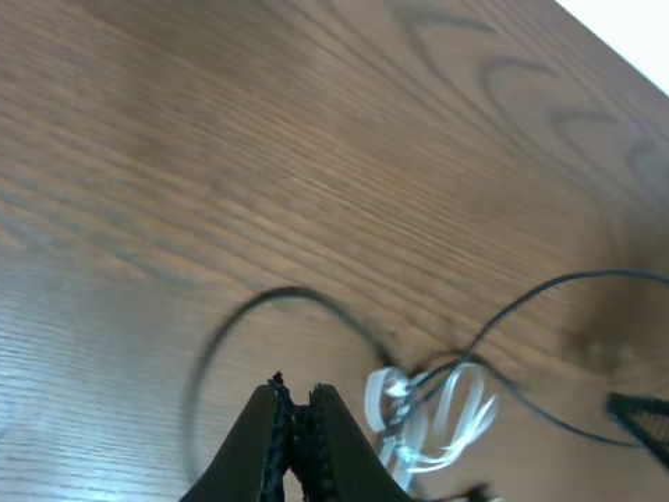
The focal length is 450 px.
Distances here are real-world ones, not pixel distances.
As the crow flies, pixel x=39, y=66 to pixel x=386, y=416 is 35 cm.
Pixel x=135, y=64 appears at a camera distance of 27 cm.
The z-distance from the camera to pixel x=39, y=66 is 24 cm.
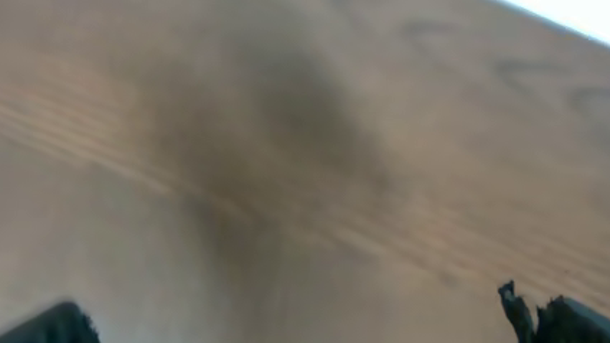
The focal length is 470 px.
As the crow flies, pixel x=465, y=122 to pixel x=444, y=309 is 19 cm.
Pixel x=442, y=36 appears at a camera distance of 50 cm.
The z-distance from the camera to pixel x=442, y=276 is 40 cm.
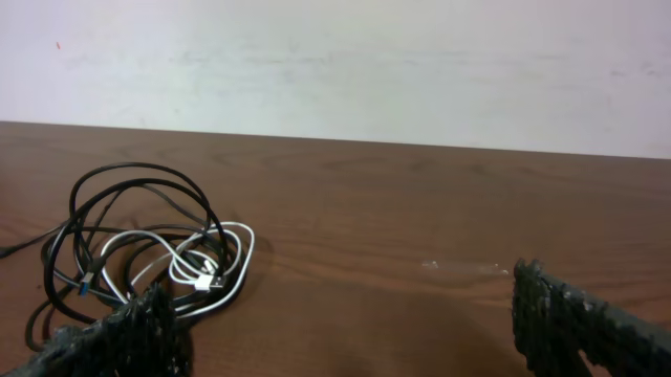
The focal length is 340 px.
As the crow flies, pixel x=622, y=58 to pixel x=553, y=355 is 59 cm.
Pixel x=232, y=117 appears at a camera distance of 66 cm.
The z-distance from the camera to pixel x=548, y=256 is 35 cm.
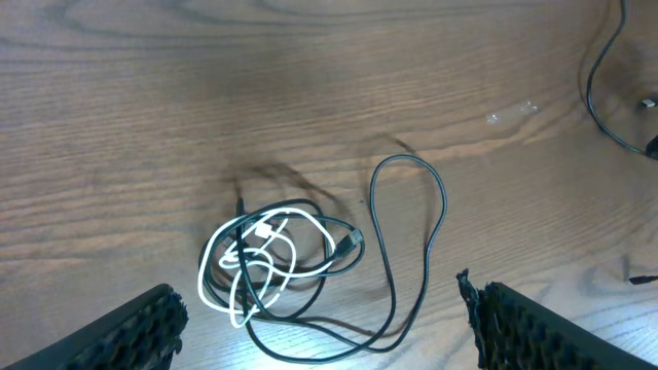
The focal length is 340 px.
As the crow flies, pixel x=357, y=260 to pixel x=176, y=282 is 18 cm.
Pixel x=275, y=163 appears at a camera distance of 36 cm.
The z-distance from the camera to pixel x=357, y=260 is 34 cm.
